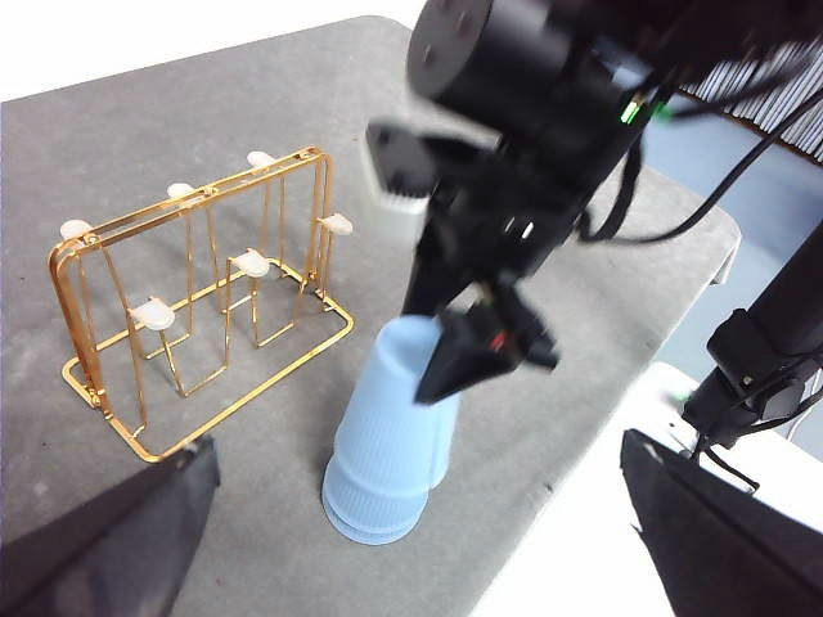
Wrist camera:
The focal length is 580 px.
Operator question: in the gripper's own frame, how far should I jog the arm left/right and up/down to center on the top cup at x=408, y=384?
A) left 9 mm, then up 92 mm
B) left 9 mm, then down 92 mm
B)
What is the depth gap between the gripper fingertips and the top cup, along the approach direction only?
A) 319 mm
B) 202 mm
B)
